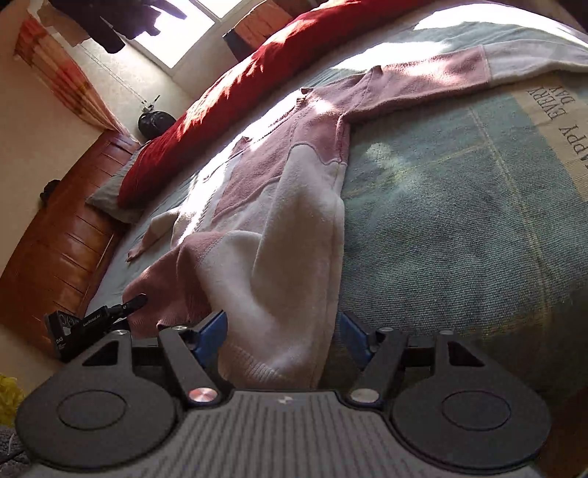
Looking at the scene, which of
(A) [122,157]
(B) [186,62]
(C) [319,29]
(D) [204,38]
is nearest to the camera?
(C) [319,29]

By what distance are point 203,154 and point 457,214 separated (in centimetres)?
92.4

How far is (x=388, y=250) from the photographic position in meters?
0.193

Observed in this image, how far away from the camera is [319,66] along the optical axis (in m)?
0.605

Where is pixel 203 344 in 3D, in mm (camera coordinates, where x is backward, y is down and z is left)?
(-100, 36, 32)

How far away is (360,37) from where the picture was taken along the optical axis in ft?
1.837

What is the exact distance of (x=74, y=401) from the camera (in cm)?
4.3

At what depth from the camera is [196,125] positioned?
88.6cm

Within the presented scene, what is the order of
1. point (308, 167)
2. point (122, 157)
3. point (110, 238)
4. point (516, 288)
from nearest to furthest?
point (516, 288) < point (308, 167) < point (110, 238) < point (122, 157)

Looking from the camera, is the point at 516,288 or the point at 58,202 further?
the point at 58,202

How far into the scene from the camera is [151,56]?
2099 millimetres

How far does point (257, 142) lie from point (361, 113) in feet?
0.863

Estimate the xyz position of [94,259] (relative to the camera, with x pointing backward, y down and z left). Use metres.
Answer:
(-1.273, 0.037, 1.072)

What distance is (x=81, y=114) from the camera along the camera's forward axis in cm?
139.3

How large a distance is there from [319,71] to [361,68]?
200mm

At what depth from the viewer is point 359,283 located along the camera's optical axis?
197 millimetres

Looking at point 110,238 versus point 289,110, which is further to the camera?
point 110,238

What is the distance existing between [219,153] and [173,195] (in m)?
0.258

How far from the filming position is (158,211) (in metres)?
0.930

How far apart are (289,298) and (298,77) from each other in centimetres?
70.3

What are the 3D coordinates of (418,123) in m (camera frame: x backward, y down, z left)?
(-0.235, -0.132, -0.136)

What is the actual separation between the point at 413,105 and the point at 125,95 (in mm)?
2524

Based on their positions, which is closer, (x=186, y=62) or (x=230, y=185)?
(x=230, y=185)
